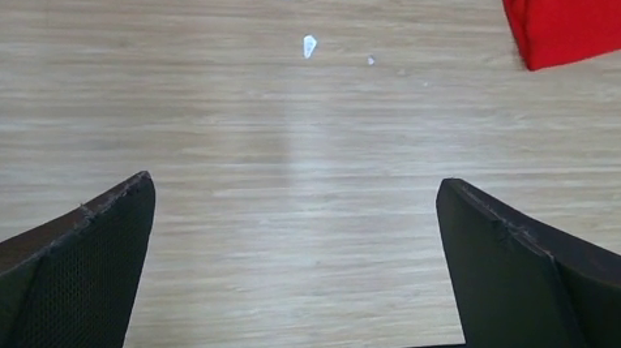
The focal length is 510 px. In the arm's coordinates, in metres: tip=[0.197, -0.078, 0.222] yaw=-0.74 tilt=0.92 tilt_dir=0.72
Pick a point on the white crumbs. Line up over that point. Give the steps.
White crumbs: pixel (308, 46)
Spot straight below the gripper: (256, 159)
Offset right in the image ≈ 0.036 m
Offset up in the image ≈ 0.081 m
Image right, in the arm's axes = (cos(yaw), sin(yaw)) = (cos(-0.74), sin(-0.74)) = (0.738, -0.674)
Image up, in the arm's axes = (-sin(yaw), cos(yaw)) = (0.674, 0.738)
Move = offset right × image right + offset up × image up = 0.036 × (0.738, -0.674) + 0.081 × (0.674, 0.738) = (0.081, 0.036) m
Target = tip + move = (0.197, -0.078) + (0.081, 0.036) = (0.278, -0.042) m
Length of the move = √(0.081² + 0.036²) = 0.089 m
Lined up before the move (within 0.02 m)? 0.089 ≥ 0.02, so no
